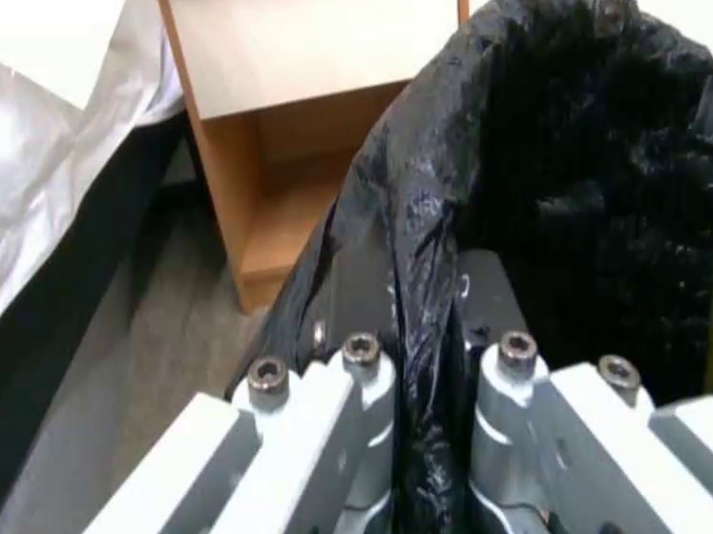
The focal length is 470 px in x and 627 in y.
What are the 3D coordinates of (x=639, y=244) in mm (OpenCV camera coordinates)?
(109, -6, 177)

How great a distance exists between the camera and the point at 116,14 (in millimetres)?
351

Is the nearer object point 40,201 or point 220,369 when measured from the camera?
point 40,201

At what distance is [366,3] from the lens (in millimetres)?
567

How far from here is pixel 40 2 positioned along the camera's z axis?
1.056 ft

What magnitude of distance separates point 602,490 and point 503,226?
4.67 inches

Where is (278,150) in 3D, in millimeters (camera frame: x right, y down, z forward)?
(-169, -191, 1012)

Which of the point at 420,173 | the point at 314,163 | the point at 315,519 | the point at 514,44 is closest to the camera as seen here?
the point at 315,519

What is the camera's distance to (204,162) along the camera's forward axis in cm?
68.6

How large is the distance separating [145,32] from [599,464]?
510 mm

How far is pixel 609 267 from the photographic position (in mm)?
184

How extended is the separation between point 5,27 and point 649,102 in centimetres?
37.7

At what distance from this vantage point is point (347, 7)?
1.870 feet

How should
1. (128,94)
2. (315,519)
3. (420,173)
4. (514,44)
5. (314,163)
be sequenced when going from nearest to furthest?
(315,519) → (420,173) → (514,44) → (128,94) → (314,163)

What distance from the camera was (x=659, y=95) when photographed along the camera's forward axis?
0.510 ft

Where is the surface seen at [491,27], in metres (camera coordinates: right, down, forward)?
(0.041, -0.055, 0.141)

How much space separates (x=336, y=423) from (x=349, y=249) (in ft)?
0.15

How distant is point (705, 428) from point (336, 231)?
0.294ft

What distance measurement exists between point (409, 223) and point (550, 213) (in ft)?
0.29

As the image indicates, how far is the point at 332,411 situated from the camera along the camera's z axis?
7.8 centimetres

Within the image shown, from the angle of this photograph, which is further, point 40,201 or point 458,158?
point 40,201

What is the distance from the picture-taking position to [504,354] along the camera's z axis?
0.09 m

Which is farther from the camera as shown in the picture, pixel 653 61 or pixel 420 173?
pixel 653 61
